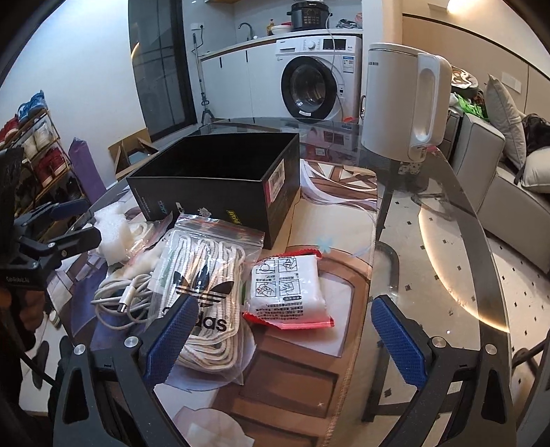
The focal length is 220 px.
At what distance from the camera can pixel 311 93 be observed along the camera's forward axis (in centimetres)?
134.7

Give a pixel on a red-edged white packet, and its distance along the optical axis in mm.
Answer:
(288, 293), 140 mm

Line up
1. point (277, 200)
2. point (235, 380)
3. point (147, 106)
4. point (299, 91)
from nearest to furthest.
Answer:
point (235, 380) < point (277, 200) < point (299, 91) < point (147, 106)

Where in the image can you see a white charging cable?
(120,300)

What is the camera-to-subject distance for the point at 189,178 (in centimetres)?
17.6

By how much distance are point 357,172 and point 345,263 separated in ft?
0.58

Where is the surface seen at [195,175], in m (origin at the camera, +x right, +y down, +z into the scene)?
(-0.127, -0.078, 0.322)

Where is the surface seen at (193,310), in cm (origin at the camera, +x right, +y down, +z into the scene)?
(-4.2, 4.4, 9.9)

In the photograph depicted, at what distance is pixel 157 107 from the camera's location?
180.4cm

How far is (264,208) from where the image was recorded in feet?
0.56

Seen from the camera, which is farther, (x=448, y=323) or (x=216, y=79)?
(x=216, y=79)

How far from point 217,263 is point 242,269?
2.0 cm

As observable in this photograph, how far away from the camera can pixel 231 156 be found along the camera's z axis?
0.928 feet

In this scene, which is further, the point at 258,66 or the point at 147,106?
the point at 147,106

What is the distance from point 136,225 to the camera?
21.1 cm

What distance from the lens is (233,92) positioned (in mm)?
1795

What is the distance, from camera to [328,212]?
238 millimetres

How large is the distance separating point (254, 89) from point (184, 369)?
1967 mm

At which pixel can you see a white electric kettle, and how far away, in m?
(404,104), 0.276 m

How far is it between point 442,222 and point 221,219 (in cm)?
27.0
